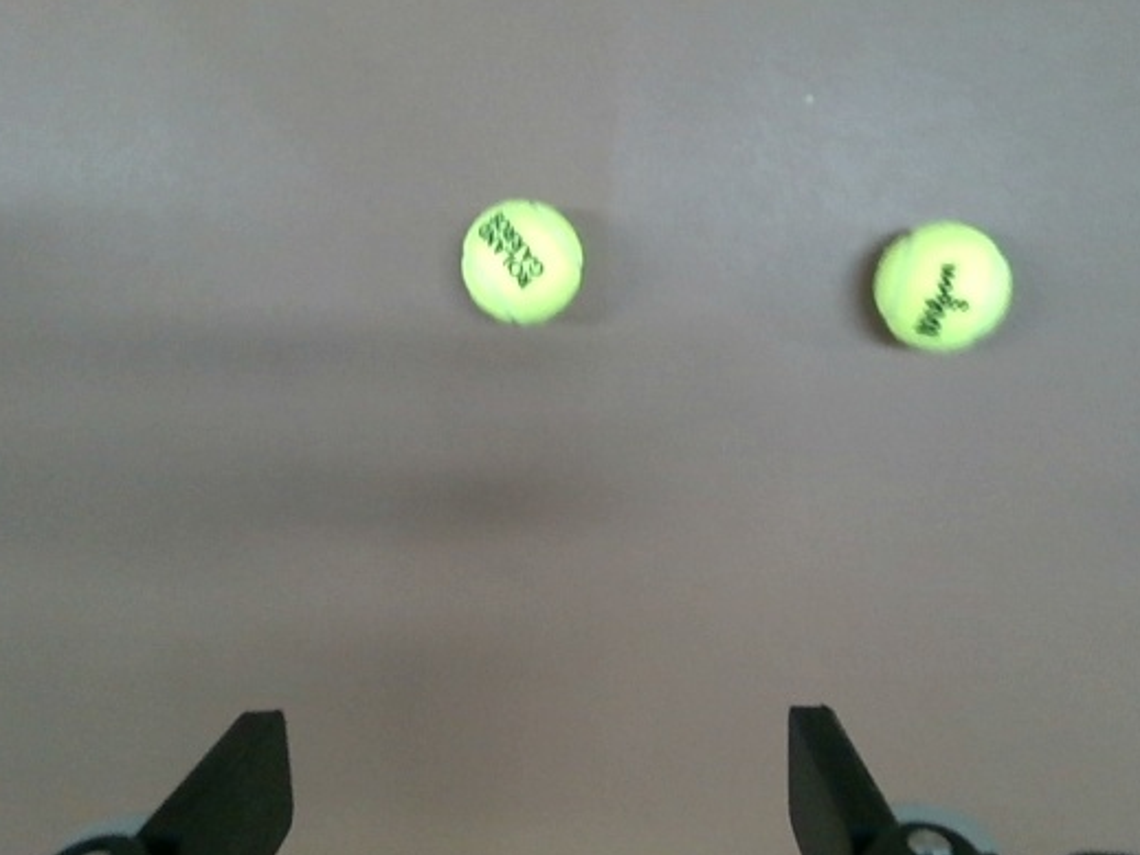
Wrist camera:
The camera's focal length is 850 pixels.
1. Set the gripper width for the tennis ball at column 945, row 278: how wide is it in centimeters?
6.8 centimetres.
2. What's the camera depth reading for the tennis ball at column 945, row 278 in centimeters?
43.6 centimetres.
